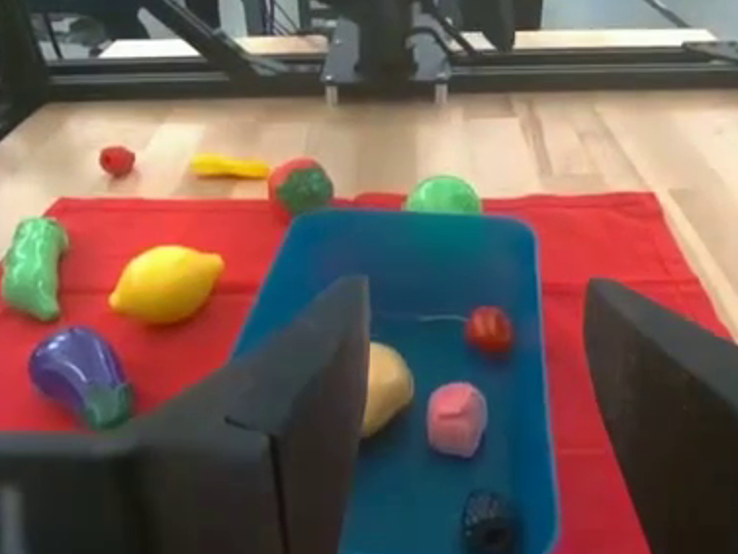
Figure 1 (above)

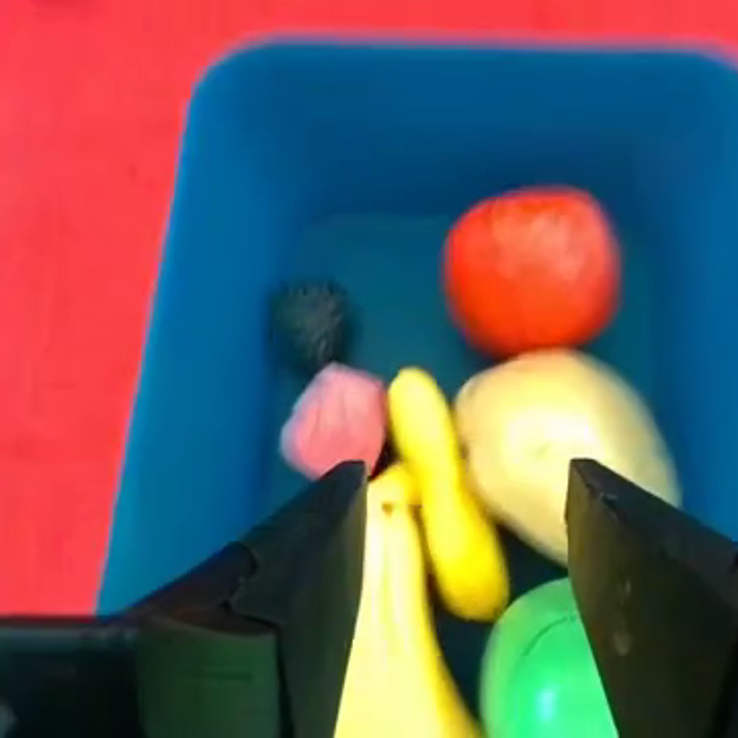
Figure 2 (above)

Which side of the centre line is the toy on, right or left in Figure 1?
left
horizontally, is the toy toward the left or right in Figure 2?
right
